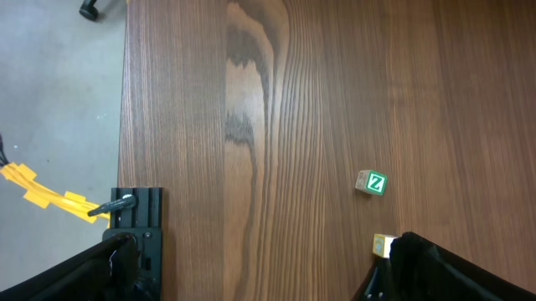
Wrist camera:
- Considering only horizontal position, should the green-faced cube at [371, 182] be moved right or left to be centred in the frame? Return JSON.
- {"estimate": "left"}
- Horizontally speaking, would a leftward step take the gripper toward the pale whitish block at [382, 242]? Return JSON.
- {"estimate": false}
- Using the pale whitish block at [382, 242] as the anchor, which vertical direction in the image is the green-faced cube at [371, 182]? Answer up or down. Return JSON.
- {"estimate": "up"}
